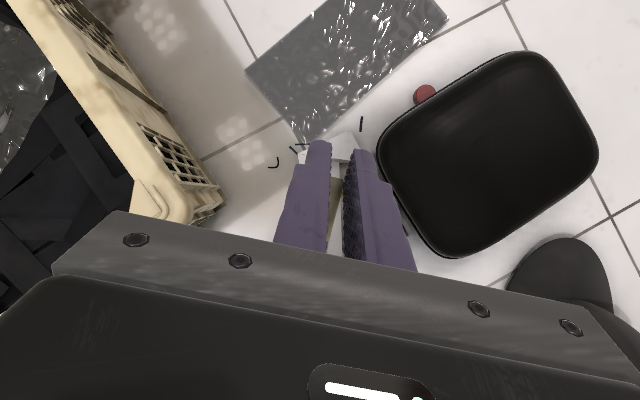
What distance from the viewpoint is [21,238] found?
28.3 centimetres

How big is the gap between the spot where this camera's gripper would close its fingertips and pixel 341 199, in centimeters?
22.8

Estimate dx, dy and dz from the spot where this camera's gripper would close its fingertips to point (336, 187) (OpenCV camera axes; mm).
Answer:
(-1, 12, -1)

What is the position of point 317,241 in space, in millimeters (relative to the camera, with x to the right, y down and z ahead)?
(-1, 12, 100)

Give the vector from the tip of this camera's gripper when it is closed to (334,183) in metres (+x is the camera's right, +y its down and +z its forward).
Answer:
(-0.002, 0.010, -0.002)

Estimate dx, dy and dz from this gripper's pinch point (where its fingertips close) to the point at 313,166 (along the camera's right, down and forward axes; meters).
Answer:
(-0.012, 0.004, -0.041)

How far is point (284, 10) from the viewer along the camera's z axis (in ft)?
1.33

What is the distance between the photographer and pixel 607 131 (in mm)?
430

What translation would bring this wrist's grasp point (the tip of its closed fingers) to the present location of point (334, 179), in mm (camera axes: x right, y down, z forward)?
(-2, 8, -1)

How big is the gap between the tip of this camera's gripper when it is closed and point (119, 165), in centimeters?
20.5

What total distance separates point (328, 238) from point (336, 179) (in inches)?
1.28

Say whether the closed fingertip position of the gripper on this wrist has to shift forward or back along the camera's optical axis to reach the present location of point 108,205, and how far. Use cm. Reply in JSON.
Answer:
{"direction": "forward", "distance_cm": 9.9}

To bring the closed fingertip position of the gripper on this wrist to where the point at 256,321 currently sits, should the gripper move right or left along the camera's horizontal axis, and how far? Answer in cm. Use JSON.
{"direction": "left", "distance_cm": 2.0}

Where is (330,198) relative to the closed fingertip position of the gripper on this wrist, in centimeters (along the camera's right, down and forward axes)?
(-0.4, 1.8, -0.1)

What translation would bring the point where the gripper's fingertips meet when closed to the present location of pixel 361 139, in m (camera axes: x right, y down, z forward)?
(0.040, -0.054, 0.228)

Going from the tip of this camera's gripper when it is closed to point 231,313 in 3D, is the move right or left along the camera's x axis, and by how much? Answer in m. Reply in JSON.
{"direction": "left", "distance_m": 0.024}

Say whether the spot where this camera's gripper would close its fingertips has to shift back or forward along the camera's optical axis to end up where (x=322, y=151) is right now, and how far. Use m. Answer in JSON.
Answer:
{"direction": "back", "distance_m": 0.022}

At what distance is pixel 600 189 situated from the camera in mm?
430
